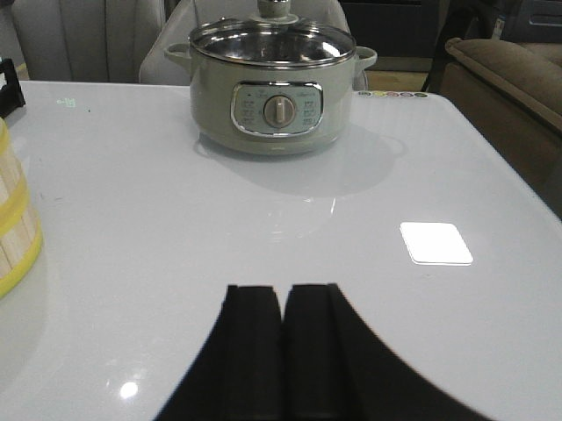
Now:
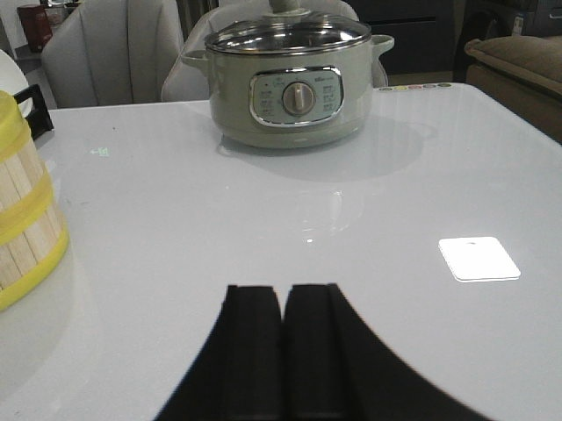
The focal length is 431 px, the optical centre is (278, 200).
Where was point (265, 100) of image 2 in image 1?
[247, 109]
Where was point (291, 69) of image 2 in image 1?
[274, 83]
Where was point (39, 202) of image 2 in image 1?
[15, 208]
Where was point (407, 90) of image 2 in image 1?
[384, 97]
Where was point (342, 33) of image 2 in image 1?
[327, 45]
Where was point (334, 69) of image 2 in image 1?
[316, 85]
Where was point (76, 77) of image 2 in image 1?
[48, 36]
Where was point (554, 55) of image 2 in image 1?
[528, 66]
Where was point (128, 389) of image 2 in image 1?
[100, 408]
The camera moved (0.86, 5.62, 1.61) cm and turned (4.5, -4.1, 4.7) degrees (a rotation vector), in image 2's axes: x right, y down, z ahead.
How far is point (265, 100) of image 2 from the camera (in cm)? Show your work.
Match in image 1: (247, 109)
Lens distortion: small
Without the rotation = (247, 109) rotated by (-4.5, 4.1, -4.7) degrees = (272, 146)
Parallax in y = 146 - 100 = 46 px
Pixels from centre = 146 - 200 = -54 px
Depth = (focal length × move down - pixels from centre × move ahead) / parallax = (431 × 5.62 - (-54) × 1.61) / 46 = (2422.22 - (-86.94)) / 46 = 2509.16 / 46 = 54.5 cm
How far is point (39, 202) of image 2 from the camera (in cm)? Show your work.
Match in image 1: (15, 208)
Lens distortion: small
Without the rotation = (15, 208) rotated by (-4.5, 4.1, -4.7) degrees = (57, 261)
Parallax in y = 261 - 202 = 59 px
Pixels from centre = 261 - 200 = 61 px
Depth = (focal length × move down - pixels from centre × move ahead) / parallax = (431 × 5.62 - 61 × 1.61) / 59 = (2422.22 - 98.21) / 59 = 2324.01 / 59 = 39.4 cm
